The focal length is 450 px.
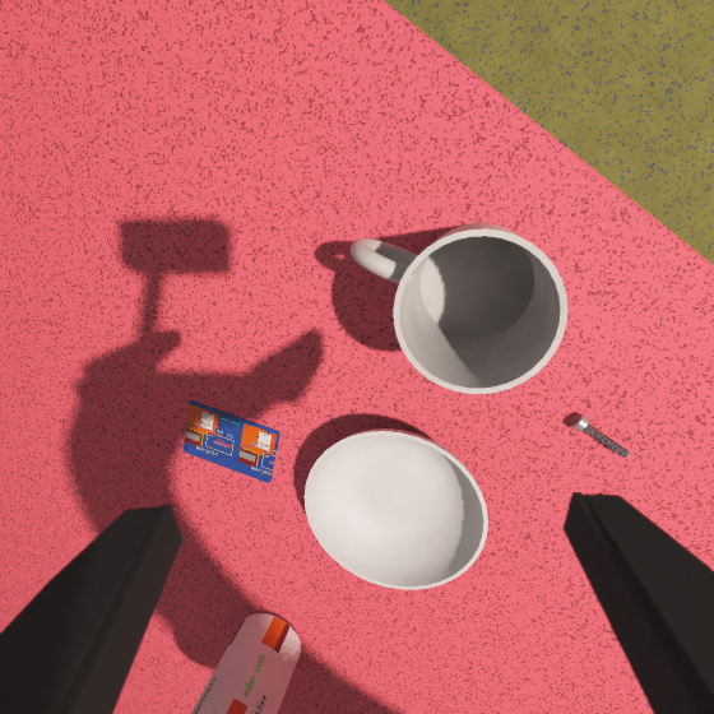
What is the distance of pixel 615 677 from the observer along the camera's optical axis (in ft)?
1.196

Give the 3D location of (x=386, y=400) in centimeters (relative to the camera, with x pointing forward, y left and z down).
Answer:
(33.9, -2.3, 3.3)

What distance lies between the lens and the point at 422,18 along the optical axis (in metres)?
1.046

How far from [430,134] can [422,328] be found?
0.397 ft

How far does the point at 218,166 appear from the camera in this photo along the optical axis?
0.315 m

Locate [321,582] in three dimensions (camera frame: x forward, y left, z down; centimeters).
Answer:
(41.1, 3.2, 20.7)

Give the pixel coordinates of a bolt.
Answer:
(584, 425)

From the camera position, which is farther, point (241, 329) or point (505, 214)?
point (241, 329)

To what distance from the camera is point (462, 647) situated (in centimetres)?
39.4

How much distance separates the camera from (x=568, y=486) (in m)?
0.324

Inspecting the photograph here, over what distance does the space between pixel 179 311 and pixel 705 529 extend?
1.376 ft

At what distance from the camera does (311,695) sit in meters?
0.462

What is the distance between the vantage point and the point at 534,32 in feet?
3.291

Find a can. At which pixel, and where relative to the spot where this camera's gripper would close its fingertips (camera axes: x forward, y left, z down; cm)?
[253, 668], offset (28.4, 9.3, 23.3)

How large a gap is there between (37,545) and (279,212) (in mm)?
471

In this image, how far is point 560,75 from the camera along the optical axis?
3.333ft

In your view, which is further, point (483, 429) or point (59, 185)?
point (59, 185)

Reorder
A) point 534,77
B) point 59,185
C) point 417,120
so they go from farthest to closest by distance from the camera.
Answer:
point 534,77 → point 59,185 → point 417,120

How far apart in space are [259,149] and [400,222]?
4.31 inches

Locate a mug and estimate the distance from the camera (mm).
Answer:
(473,306), 297 mm

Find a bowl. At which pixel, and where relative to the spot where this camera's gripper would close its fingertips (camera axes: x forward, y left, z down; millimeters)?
(397, 509), offset (261, -30, 88)

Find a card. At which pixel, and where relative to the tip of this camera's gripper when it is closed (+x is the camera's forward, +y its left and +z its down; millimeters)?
(231, 441), offset (285, 112, 38)
